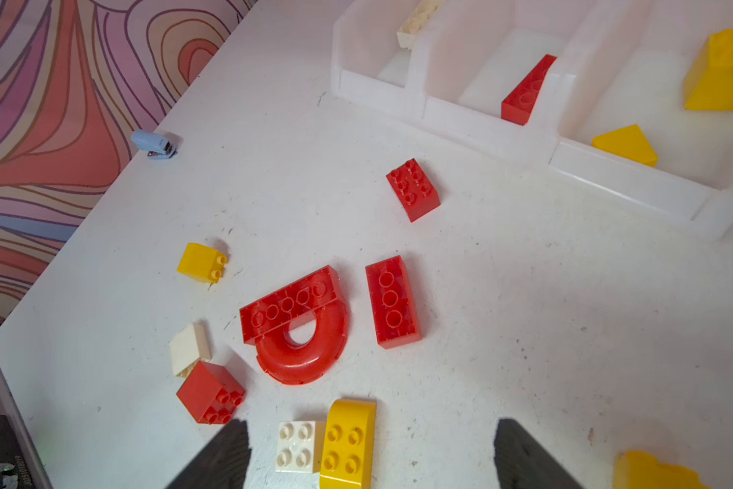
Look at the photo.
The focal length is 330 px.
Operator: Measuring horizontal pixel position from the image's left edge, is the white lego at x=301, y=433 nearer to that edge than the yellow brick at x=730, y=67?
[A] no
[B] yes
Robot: [B] yes
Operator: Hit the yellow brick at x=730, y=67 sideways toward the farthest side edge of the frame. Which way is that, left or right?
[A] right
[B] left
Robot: [B] left
